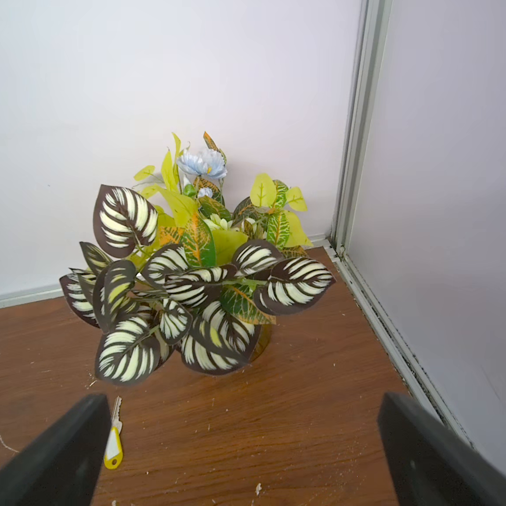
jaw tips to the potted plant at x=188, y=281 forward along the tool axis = 0.13 meters
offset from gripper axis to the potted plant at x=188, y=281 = left: 0.04 meters and down: 0.04 meters
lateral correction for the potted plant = left: 0.04 meters
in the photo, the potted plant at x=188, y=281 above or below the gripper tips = above
